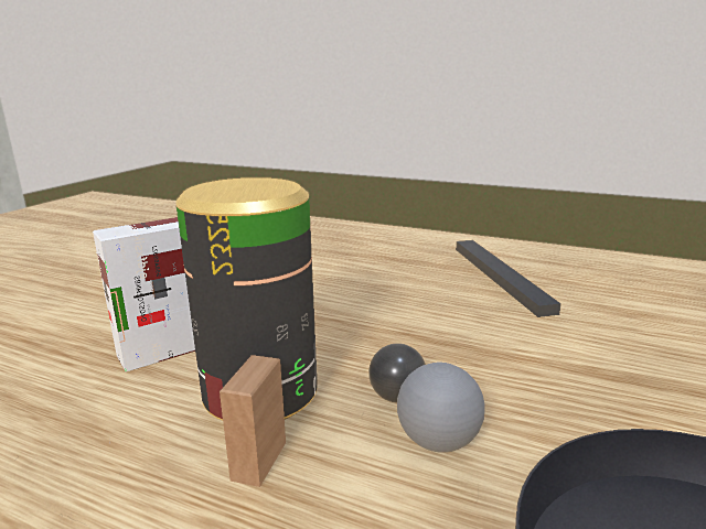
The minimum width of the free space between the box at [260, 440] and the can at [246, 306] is 7mm.
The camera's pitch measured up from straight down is 69 deg.
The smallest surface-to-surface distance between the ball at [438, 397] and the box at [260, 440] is 56mm.
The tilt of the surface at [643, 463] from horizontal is 72 deg.
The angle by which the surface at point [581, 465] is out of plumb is 15 deg.
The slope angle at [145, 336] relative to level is 90 deg.
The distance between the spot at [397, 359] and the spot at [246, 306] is 88mm.
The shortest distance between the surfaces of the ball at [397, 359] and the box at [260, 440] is 55mm.
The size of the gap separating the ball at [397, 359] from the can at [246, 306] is 30mm.
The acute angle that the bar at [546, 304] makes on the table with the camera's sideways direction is 78 deg.
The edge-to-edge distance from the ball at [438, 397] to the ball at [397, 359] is 5mm.
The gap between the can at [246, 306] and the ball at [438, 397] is 52mm.
